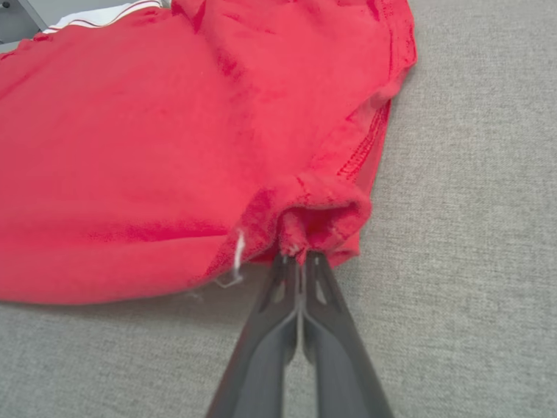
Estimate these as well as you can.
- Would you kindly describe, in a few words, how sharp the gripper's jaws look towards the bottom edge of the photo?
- Blurry and out of focus
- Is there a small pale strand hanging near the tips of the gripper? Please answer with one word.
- Yes
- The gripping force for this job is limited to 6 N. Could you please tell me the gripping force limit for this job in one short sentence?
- The gripping force limit is 6 N.
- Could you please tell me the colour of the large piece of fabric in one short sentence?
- The large piece of fabric is red.
- How much farther than the spot at <497, 86> is the spot at <67, 115> from the camera (inches)?
- Roughly 2.8 inches.
